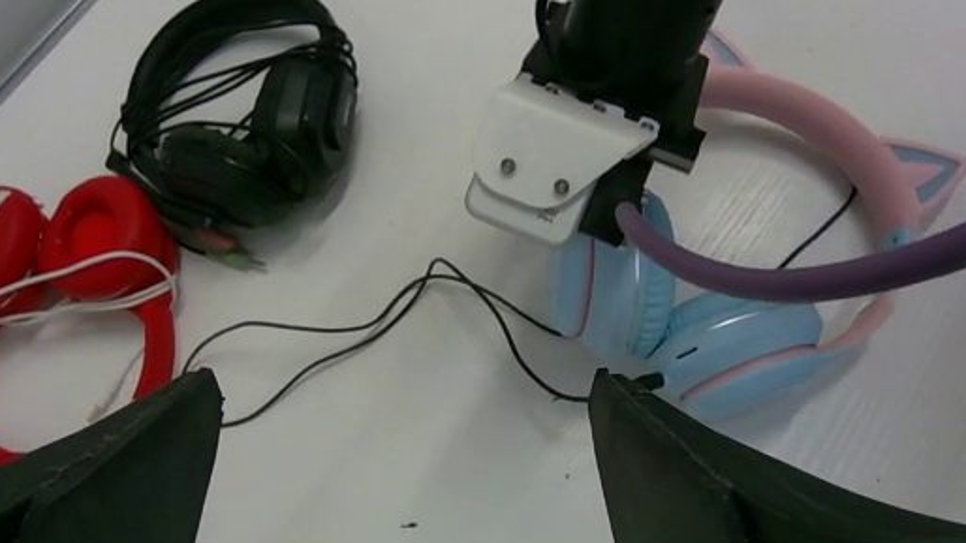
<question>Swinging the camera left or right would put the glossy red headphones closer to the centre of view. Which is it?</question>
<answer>Left</answer>
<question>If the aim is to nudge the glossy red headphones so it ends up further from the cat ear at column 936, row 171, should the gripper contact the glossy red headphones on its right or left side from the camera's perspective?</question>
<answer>Right</answer>
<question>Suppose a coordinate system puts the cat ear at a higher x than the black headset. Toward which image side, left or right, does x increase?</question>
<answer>Right</answer>
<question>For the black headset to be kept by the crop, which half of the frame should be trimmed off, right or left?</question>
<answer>Right</answer>
